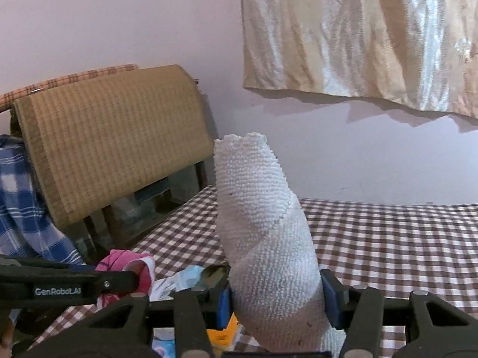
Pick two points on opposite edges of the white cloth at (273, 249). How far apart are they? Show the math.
Real span ≈ 3.4 cm
Edges: (230, 264), (311, 237)
Apparent span = sqrt((311 - 230)^2 + (264 - 237)^2) = 85 px
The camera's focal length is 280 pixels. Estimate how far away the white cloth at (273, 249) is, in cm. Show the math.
Distance from the camera = focal length * real span / apparent span = 280 * 3.4 / 85 = 11.2 cm
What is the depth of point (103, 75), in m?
0.80
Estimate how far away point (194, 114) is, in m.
1.05
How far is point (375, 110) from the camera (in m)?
0.96
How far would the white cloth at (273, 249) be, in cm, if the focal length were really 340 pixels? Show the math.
Distance from the camera = focal length * real span / apparent span = 340 * 3.4 / 85 = 13.6 cm
